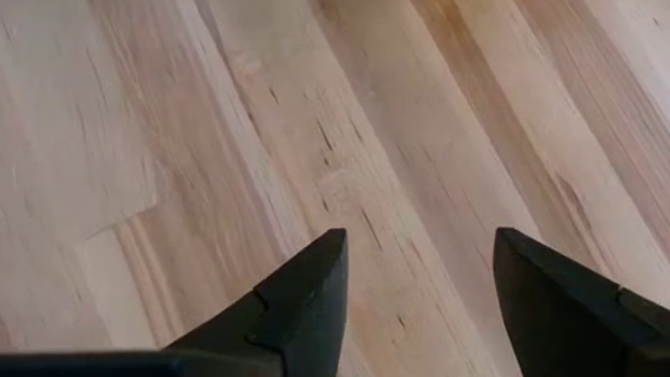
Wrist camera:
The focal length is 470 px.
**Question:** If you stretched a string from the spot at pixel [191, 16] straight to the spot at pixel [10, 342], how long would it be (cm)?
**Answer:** 15.4

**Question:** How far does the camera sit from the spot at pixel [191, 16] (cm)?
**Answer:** 22.0

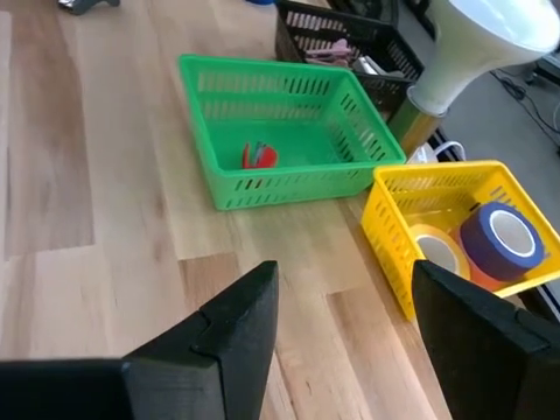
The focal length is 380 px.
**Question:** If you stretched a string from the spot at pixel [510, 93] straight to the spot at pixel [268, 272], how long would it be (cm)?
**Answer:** 341.6

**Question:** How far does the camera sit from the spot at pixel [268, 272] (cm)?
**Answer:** 9.7

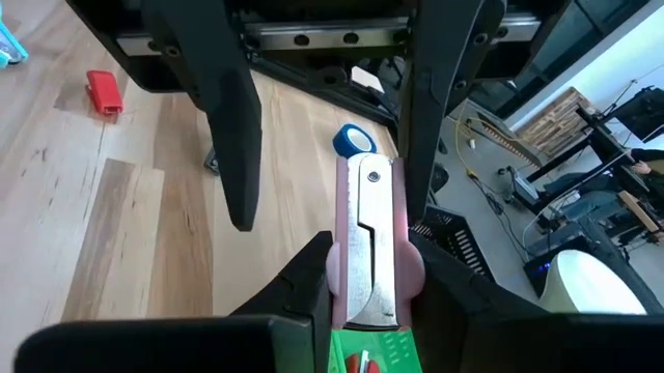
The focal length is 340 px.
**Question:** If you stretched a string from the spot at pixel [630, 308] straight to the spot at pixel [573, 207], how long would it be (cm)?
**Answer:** 355.9

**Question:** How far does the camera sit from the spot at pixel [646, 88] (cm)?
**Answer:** 301.1

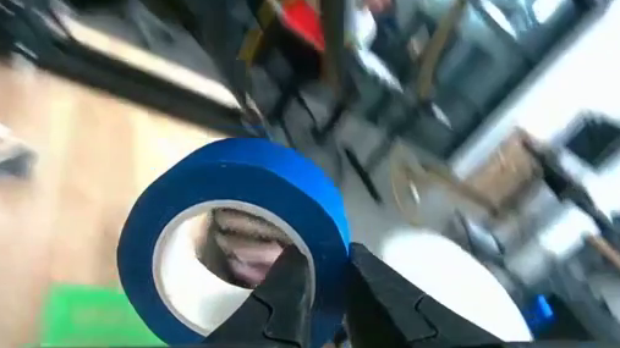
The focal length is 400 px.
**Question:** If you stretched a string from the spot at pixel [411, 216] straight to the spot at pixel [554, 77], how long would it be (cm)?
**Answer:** 205.2

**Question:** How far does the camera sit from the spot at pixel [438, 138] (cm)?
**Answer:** 442.3

